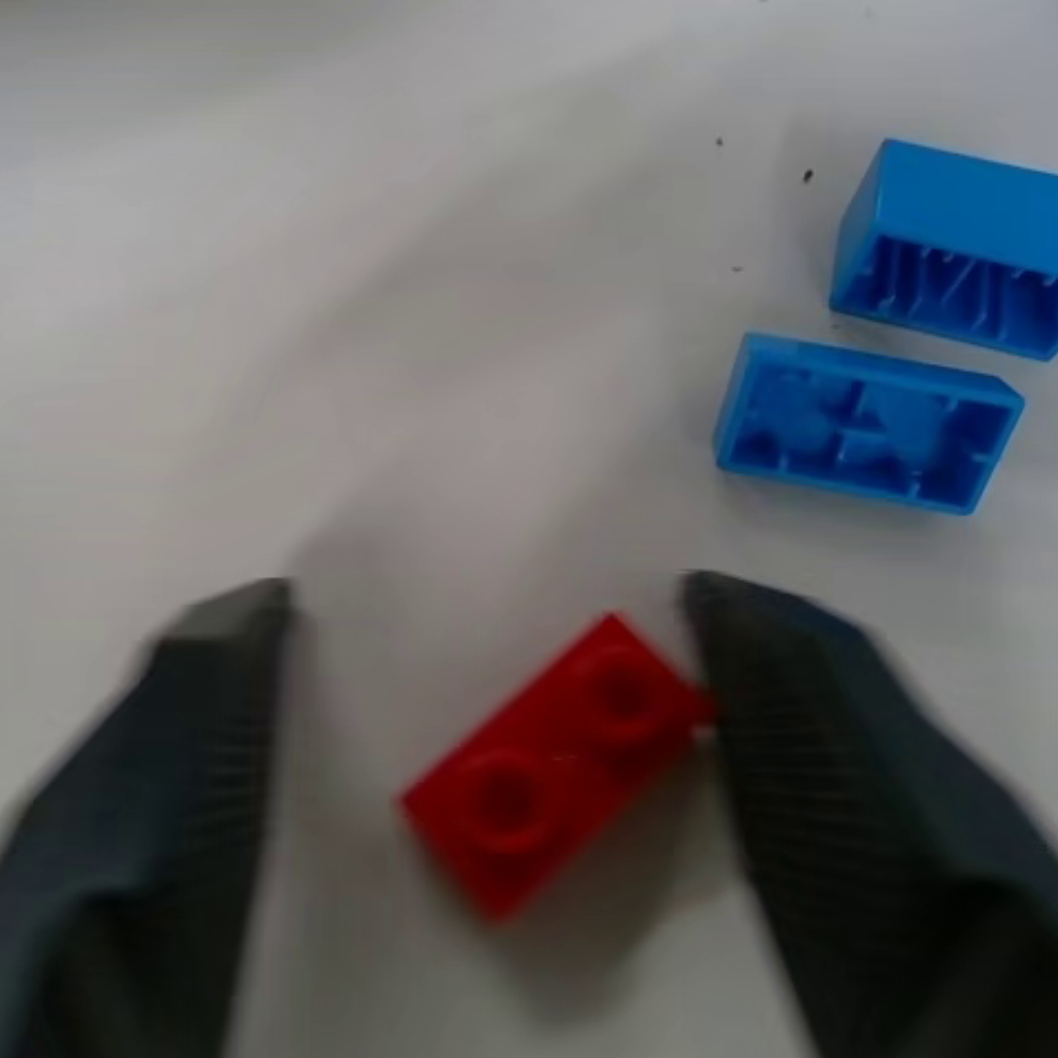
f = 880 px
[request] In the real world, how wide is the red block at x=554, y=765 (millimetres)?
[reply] Approximately 16 millimetres.
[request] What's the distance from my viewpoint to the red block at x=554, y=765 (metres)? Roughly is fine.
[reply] Looks like 0.09 metres.
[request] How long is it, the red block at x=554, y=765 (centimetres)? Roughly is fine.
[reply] Approximately 3 centimetres.
